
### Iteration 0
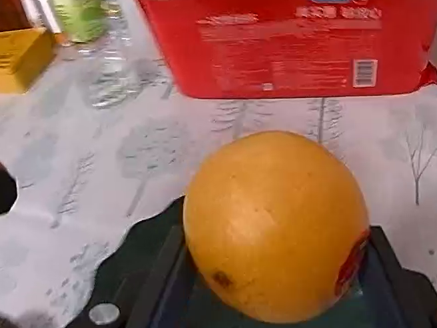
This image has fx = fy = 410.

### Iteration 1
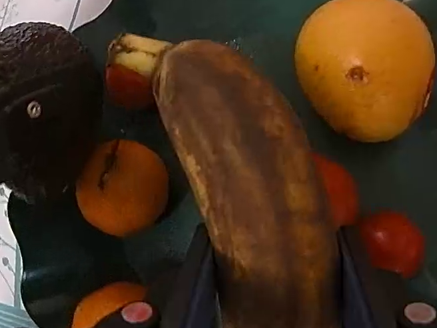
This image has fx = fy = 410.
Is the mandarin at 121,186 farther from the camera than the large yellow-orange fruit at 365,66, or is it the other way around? mandarin
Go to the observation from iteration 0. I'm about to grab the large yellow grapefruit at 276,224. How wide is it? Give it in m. 0.048
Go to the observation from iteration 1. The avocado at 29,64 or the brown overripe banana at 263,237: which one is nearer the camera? brown overripe banana
